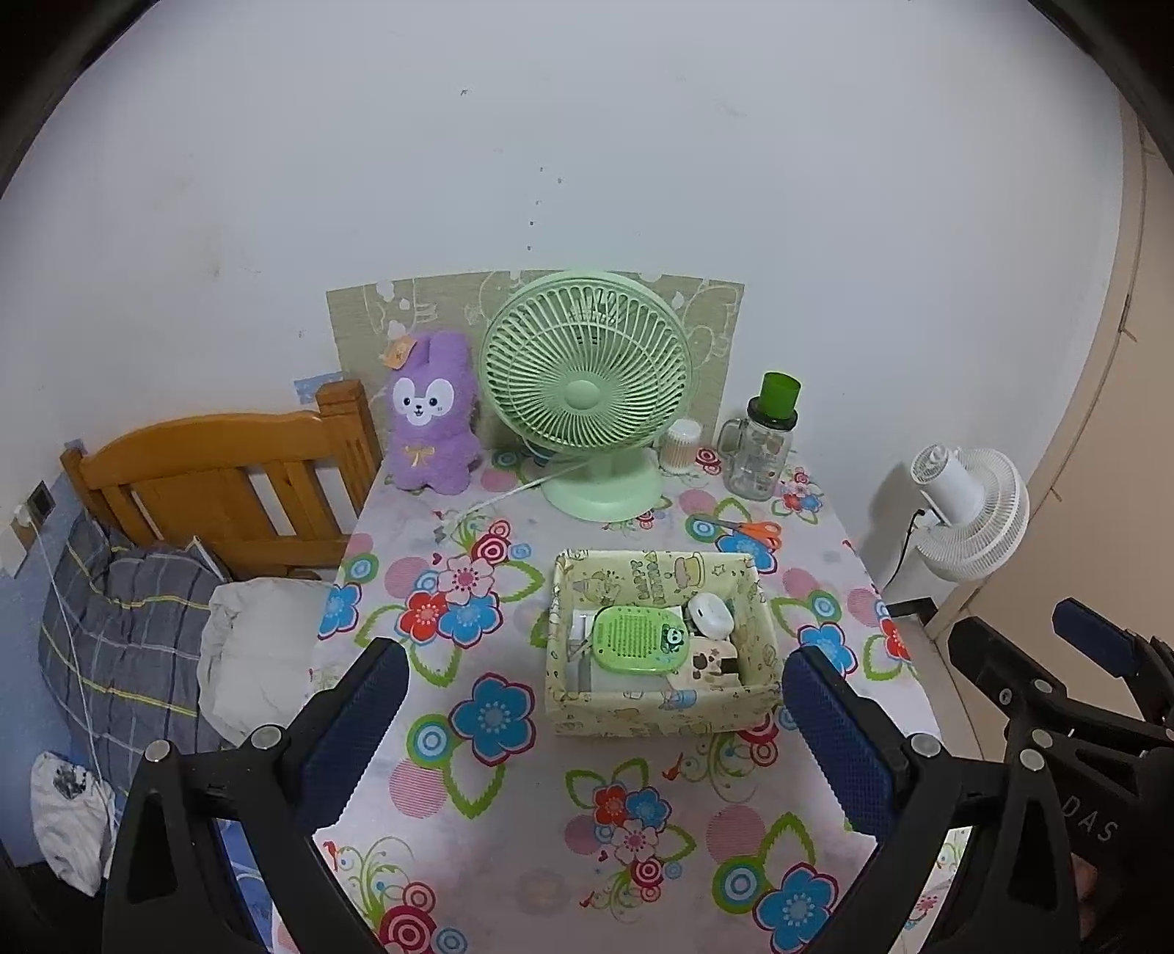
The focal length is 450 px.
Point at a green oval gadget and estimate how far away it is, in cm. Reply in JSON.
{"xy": [638, 636], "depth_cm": 41.6}
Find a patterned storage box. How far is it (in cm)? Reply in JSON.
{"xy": [659, 704], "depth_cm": 32.3}
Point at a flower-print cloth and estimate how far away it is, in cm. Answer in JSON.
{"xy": [514, 800], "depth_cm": 34.0}
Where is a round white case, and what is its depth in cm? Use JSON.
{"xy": [709, 616], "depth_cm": 42.9}
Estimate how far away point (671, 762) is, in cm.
37.3
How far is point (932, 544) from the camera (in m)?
0.719
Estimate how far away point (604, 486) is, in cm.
62.7
